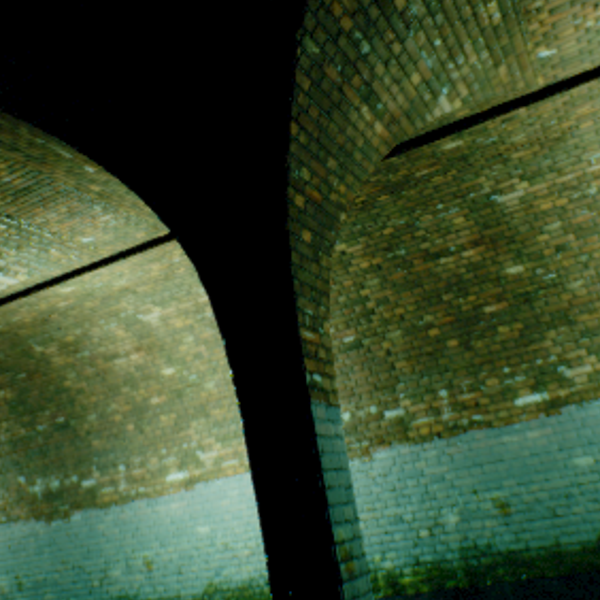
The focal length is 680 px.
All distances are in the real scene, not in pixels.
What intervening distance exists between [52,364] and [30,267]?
3417 millimetres

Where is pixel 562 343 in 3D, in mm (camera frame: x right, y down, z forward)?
(3004, 430, 8246)

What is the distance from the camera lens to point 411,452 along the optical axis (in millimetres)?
8837

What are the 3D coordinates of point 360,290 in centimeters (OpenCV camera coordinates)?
(75, -18, 881)

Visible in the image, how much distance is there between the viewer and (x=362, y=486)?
355 inches

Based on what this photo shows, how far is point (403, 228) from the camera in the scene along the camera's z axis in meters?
8.17

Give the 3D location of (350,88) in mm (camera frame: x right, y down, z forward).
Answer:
(331, -1442, 4454)

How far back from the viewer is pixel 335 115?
4.46m

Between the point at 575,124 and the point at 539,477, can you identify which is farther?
the point at 539,477

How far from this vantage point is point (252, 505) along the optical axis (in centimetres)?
962

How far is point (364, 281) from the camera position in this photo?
28.7ft

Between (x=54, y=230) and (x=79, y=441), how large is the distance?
4870 millimetres

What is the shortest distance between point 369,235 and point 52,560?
714cm

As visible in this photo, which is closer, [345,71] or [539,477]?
[345,71]

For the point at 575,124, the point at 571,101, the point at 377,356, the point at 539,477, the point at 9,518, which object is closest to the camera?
the point at 571,101

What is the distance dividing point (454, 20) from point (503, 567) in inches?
241

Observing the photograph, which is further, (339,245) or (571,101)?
(339,245)

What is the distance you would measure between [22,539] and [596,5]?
10.9 metres

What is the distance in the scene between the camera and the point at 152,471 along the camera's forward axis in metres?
10.4

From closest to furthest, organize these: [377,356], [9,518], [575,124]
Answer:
[575,124] → [377,356] → [9,518]

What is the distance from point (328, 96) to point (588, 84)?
118 inches

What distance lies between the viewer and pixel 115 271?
26.9 ft

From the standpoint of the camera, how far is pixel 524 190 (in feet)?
25.2
